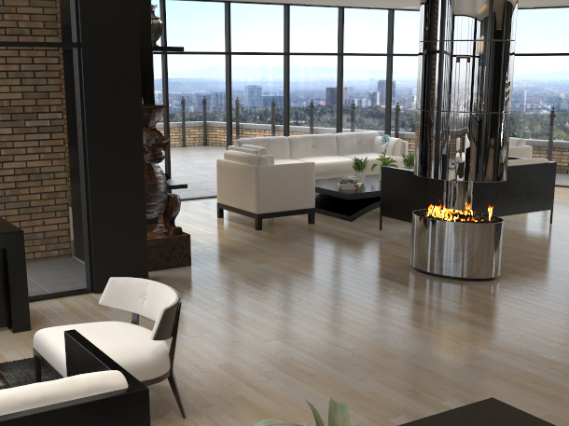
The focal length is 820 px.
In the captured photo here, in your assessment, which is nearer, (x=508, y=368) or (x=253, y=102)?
(x=508, y=368)

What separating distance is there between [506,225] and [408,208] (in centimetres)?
153

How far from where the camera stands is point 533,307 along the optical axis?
653 centimetres

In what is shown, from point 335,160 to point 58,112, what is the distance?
593cm

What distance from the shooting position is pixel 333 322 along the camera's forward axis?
614cm

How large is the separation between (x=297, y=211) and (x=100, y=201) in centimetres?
345

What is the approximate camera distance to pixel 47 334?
14.8 feet

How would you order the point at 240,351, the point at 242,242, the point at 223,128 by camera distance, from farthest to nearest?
the point at 223,128 > the point at 242,242 > the point at 240,351

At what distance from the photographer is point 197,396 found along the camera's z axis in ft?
15.5

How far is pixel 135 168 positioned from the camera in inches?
273

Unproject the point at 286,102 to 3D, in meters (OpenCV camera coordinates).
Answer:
(0.03, -1.65, 12.41)

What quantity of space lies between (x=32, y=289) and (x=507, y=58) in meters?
4.39

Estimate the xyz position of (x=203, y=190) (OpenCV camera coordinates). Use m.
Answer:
(-1.16, -0.32, 11.92)

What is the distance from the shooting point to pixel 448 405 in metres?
4.61

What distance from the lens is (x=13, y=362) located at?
525 centimetres

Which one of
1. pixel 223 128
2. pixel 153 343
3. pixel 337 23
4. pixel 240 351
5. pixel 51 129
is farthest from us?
pixel 337 23

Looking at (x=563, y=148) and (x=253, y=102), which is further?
(x=563, y=148)

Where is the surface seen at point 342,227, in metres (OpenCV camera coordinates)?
(0.69, 0.18, 9.74)

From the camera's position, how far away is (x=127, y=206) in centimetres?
694

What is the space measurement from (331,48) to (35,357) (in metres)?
9.04

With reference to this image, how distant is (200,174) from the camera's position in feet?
38.9

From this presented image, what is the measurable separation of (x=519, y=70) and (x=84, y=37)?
337 inches

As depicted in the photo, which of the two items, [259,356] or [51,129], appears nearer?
[259,356]
